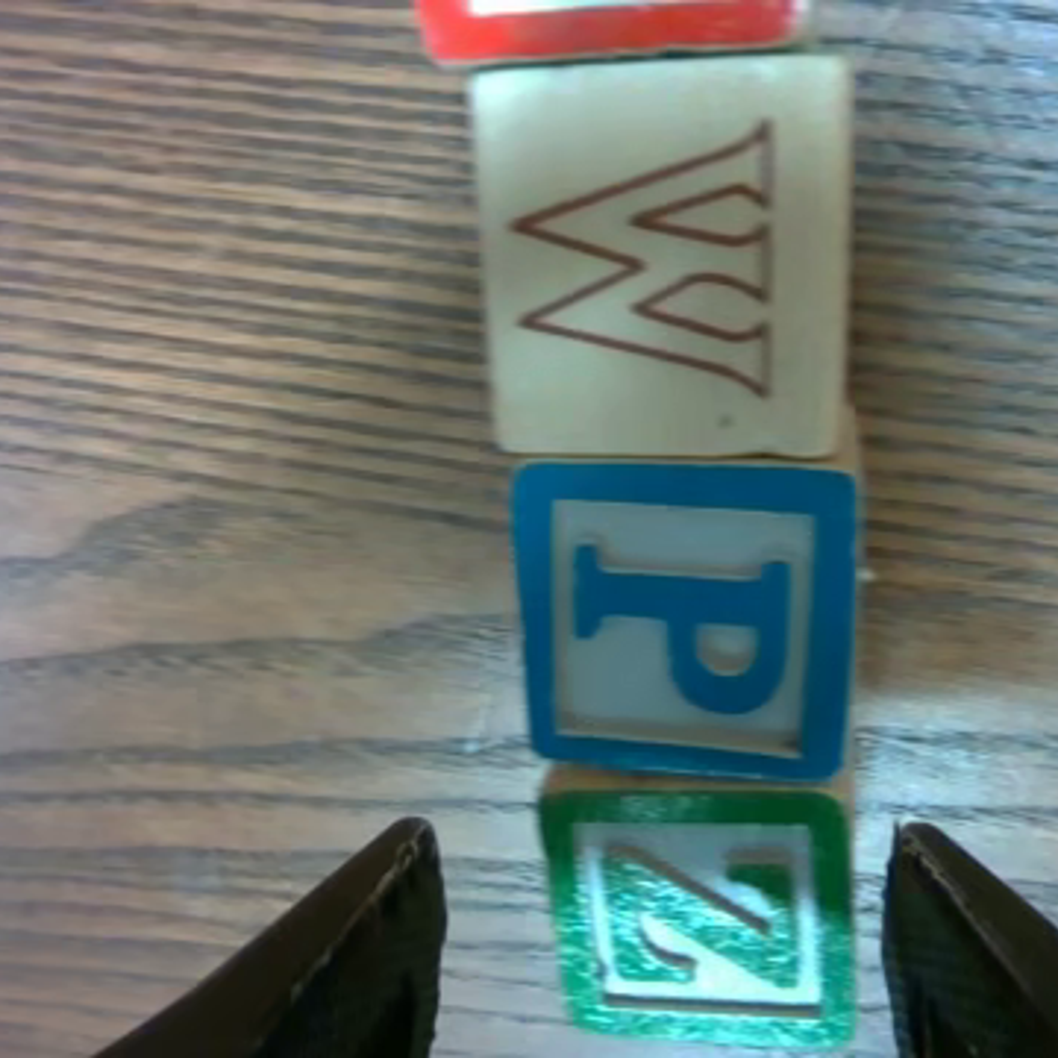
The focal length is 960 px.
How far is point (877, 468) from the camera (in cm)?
10.8
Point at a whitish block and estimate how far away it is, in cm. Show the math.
Location: (662, 166)
Opposite edges: (661, 63), (661, 454)
Size in the image = 454 - 63 = 391 px
True size ≈ 3.0 cm
Distance from the camera = focal length × true size / size in the image = 960 × 3.0 / 391 = 7.4 cm
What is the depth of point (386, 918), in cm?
7.7
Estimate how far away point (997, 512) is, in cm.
10.7
